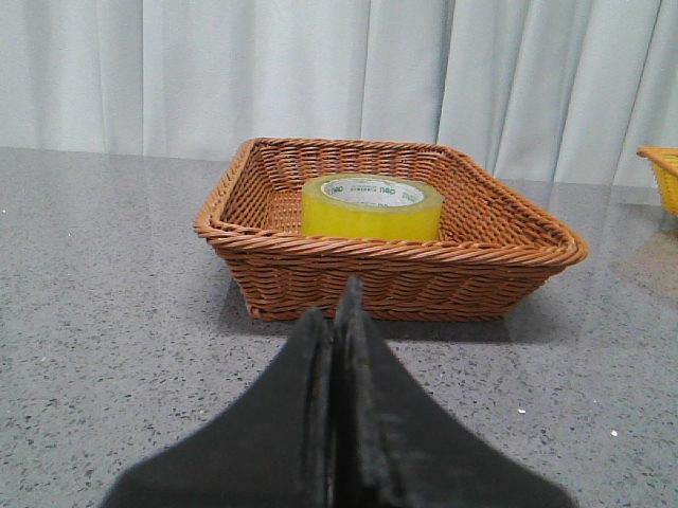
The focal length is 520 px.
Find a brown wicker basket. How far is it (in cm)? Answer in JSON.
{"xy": [392, 277], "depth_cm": 30.9}
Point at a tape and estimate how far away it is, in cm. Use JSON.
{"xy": [371, 206], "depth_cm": 36.9}
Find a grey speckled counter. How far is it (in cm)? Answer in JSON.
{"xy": [107, 350], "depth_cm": 29.5}
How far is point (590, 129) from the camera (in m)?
0.78
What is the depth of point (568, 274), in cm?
45.1
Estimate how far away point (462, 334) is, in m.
0.34
